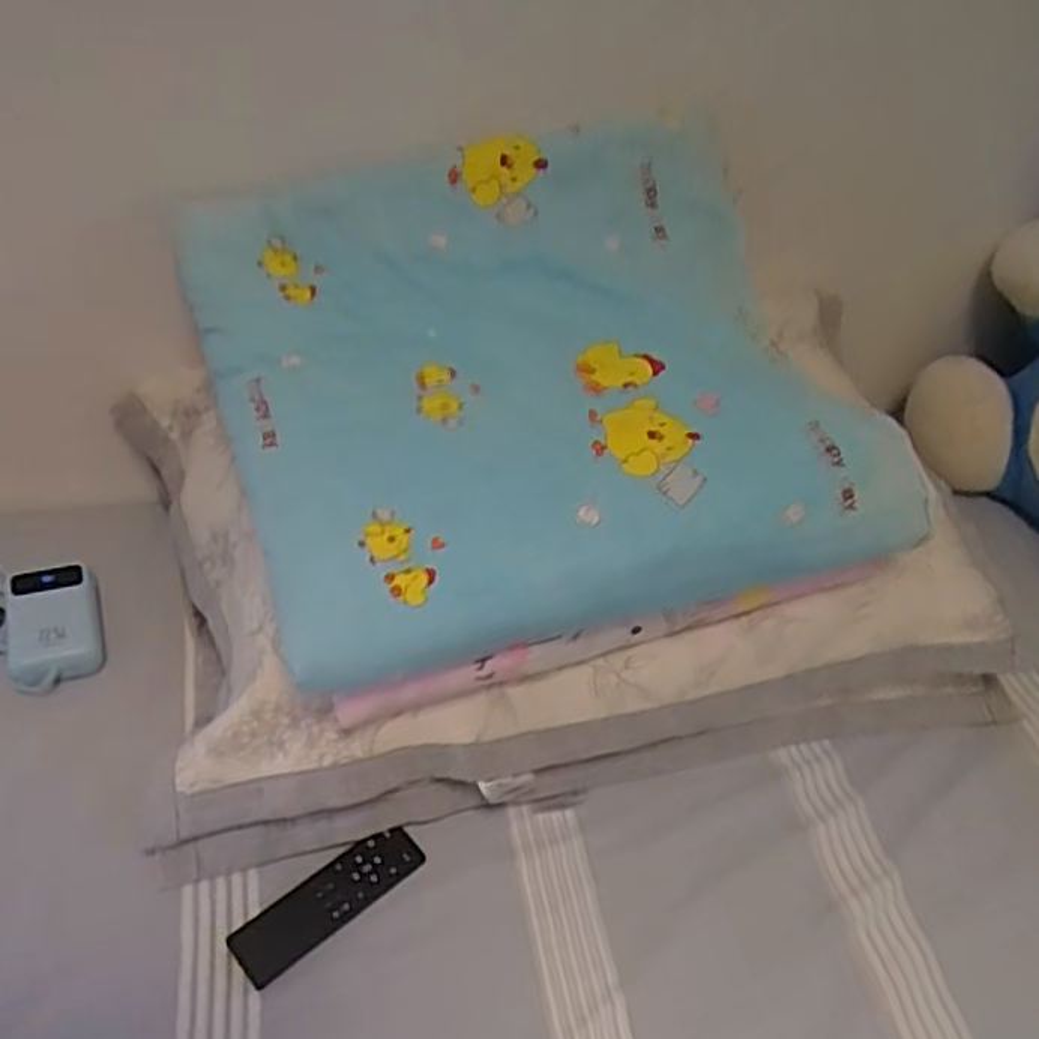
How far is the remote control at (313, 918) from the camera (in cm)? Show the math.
Opposite edges: (240, 967), (409, 836)
Physical size across the view ≈ 14.9 cm
Apparent size = sqrt((409 - 240)^2 + (967 - 836)^2) = 214 px
Focal length ≈ 930 px
Distance from the camera = focal length * physical size / apparent size = 930 * 14.9 / 214 = 64.8 cm
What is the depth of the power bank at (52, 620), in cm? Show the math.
Opposite edges: (45, 567), (45, 692)
Physical size across the view ≈ 10.6 cm
Apparent size = 692 - 567 = 125 px
Distance from the camera = focal length * physical size / apparent size = 930 * 10.6 / 125 = 78.9 cm
